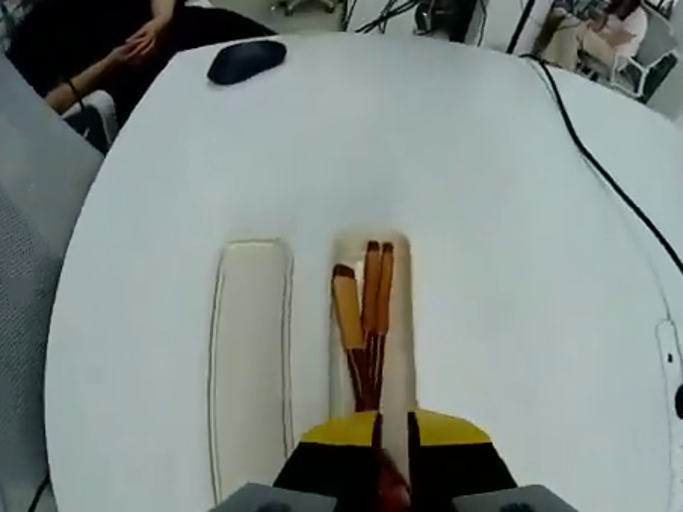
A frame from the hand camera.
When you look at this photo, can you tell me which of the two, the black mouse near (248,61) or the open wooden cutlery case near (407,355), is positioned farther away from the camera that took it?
The more distant is the black mouse.
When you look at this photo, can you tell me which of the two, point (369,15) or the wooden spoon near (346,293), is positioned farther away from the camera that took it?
That's point (369,15).
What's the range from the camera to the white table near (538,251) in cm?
Looks like 22.5 centimetres.
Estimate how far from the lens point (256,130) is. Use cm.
Depth: 28.4 centimetres.
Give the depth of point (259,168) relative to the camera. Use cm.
26.2 centimetres, roughly.
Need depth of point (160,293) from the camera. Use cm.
21.2 centimetres, roughly.
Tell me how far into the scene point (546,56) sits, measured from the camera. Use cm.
Depth: 137.0 centimetres.
